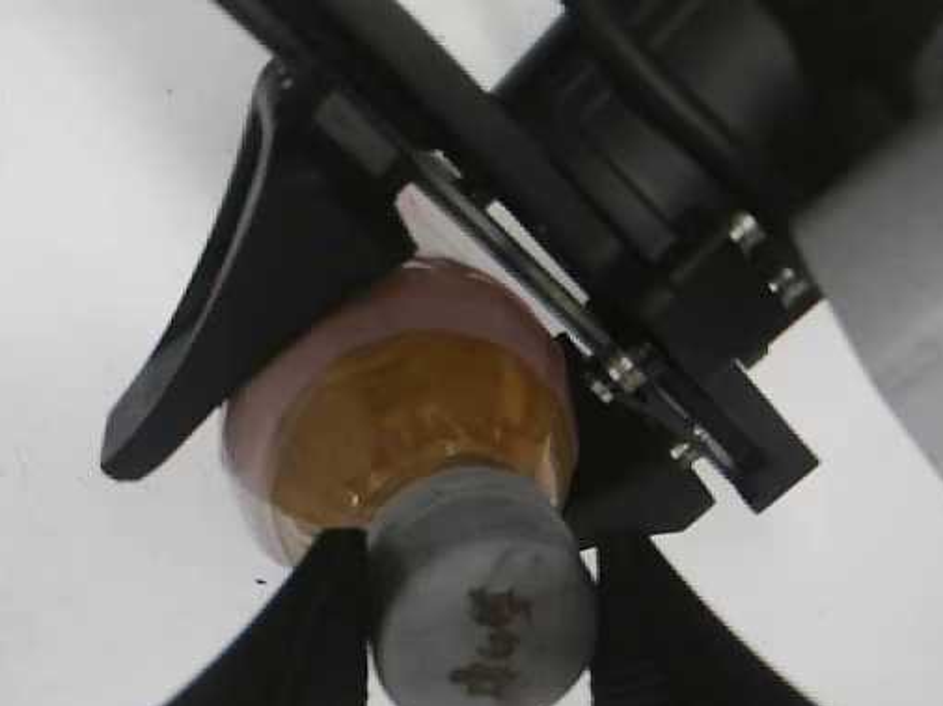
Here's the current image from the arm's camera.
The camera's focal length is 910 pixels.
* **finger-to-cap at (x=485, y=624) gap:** 0.7in
